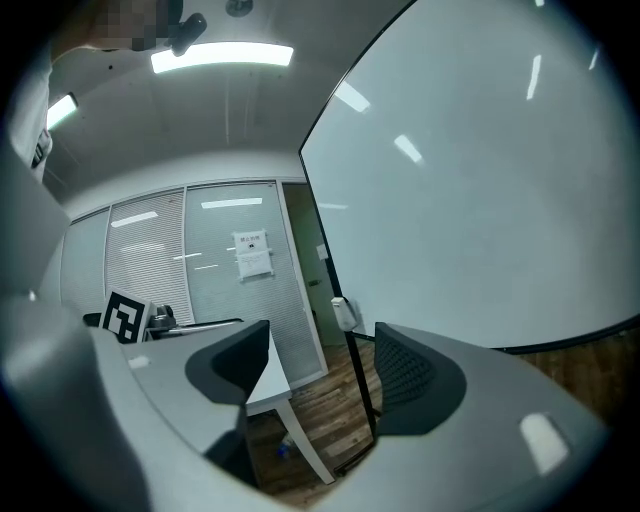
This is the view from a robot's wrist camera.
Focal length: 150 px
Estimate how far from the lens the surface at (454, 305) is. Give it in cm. Close to 24.9 centimetres.
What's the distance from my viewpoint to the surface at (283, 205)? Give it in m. Approximately 1.720 metres.
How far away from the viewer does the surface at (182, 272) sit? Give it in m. Approximately 1.139 metres.
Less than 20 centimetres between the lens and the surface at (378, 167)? no
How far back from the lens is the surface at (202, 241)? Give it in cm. Its depth is about 128.0 centimetres.
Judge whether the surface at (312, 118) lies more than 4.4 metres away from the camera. no
